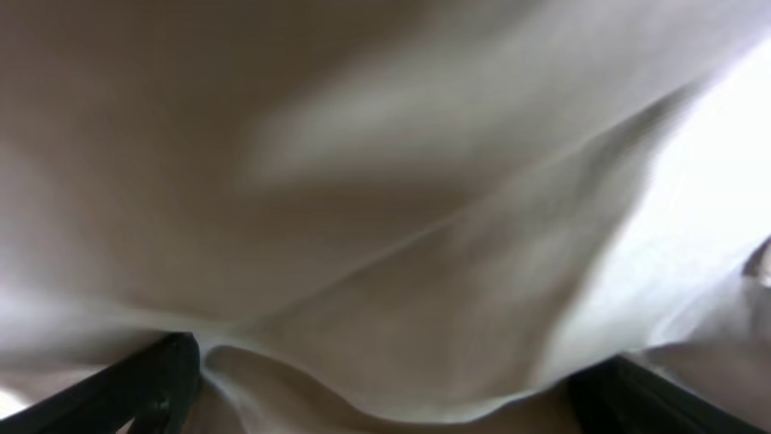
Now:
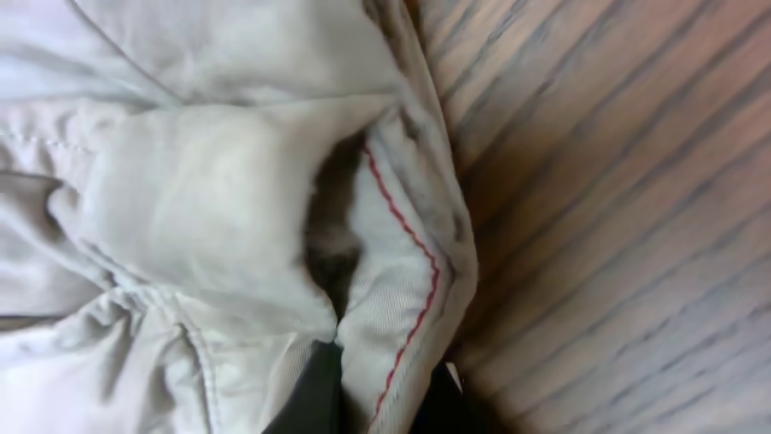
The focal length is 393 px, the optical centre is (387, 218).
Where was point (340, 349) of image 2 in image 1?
moved
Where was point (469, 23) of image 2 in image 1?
out of view
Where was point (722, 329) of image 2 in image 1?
out of view
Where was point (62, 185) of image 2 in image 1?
out of view
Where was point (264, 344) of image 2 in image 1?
out of view
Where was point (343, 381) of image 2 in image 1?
moved
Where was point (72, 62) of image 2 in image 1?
out of view
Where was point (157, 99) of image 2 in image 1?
out of view
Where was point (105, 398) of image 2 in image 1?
out of view
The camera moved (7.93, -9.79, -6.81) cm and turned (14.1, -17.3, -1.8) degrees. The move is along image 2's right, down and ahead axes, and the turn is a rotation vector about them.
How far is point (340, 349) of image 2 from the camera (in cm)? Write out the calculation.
Match in image 1: it moved, so can't triangulate
Estimated depth ≈ 8.6 cm
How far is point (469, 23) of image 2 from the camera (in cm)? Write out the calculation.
Match in image 1: out of view, so can't triangulate
Estimated depth ≈ 9.0 cm
